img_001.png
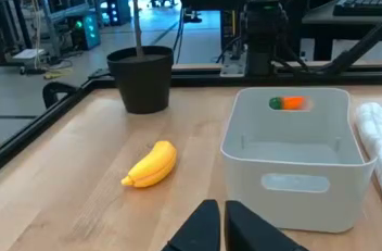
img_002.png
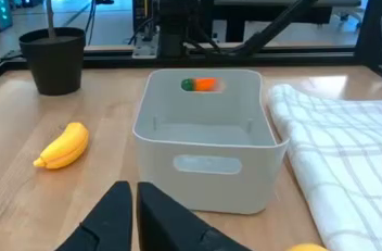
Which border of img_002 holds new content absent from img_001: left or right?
Right

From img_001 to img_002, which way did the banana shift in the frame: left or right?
Left

